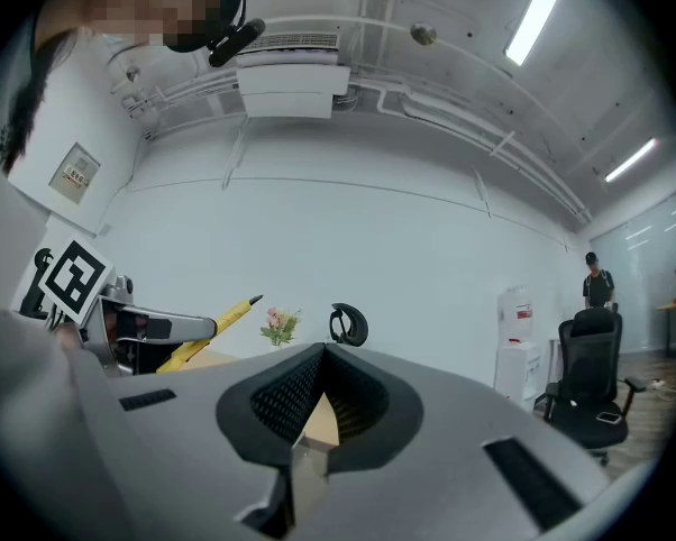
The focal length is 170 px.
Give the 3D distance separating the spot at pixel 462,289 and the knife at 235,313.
146 centimeters

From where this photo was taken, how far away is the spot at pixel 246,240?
110 centimeters

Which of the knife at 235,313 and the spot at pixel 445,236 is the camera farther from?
the spot at pixel 445,236

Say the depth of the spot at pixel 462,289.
116 centimeters

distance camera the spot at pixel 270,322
60 centimeters

